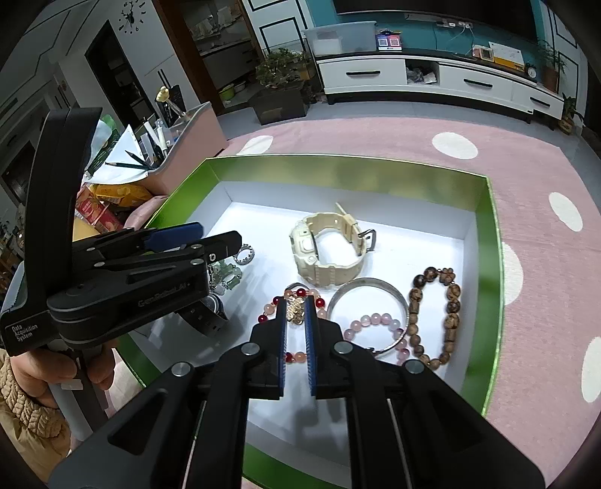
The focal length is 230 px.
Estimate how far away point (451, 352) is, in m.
0.12
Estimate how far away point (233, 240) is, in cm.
16.9
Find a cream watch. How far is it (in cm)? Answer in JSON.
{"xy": [318, 274], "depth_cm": 16.7}
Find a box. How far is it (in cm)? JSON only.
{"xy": [432, 216], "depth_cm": 16.7}
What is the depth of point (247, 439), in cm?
12.2
